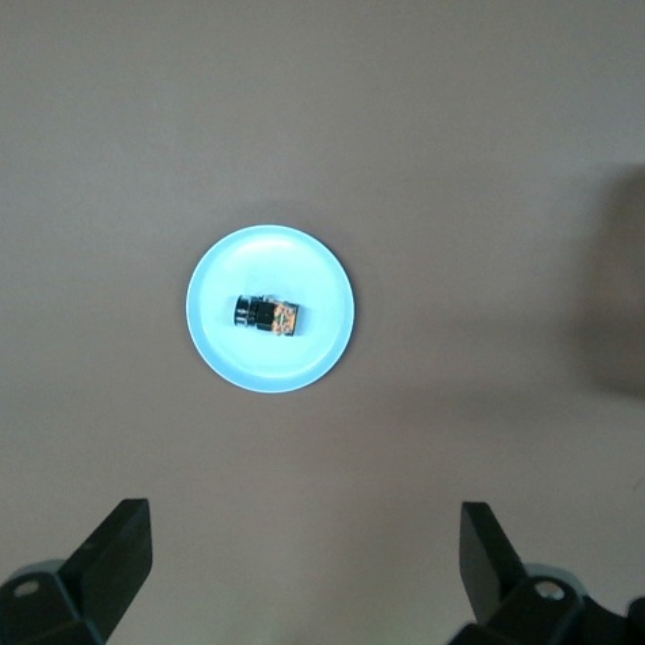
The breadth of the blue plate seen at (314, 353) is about 188 millimetres.
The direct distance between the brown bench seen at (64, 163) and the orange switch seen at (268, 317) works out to 288 millimetres.
